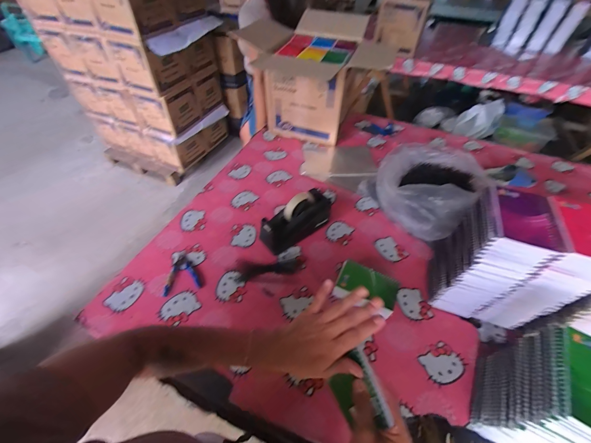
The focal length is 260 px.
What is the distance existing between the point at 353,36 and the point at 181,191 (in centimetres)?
179.6

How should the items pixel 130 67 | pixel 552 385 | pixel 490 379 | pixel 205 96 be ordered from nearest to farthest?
pixel 552 385 < pixel 490 379 < pixel 130 67 < pixel 205 96

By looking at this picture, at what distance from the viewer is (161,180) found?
2.311 m

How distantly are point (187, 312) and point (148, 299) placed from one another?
4.24 inches

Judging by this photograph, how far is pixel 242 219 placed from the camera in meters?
0.813

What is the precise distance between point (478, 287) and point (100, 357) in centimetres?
63.7

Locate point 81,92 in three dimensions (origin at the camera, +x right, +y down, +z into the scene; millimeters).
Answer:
(-1639, -987, 2028)

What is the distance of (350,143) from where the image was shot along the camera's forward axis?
114.2 centimetres

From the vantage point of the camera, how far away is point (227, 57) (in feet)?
7.586

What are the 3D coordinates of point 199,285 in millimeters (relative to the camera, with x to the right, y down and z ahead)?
(-240, 159, 664)

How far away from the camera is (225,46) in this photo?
2.276 metres

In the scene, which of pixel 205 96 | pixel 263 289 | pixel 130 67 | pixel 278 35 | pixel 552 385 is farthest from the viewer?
pixel 205 96

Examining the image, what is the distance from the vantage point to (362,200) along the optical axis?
0.883 m

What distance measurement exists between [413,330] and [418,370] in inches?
3.29

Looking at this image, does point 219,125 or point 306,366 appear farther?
point 219,125

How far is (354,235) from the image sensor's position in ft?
2.565

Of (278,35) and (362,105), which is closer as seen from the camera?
(278,35)

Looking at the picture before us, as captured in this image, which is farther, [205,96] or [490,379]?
[205,96]

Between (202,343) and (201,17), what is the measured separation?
2.277 m

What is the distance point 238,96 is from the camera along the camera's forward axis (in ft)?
8.281

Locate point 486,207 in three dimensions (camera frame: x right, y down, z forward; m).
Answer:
(0.348, -0.026, 0.483)

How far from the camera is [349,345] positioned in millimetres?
366

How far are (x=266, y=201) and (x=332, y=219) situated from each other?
0.731 ft
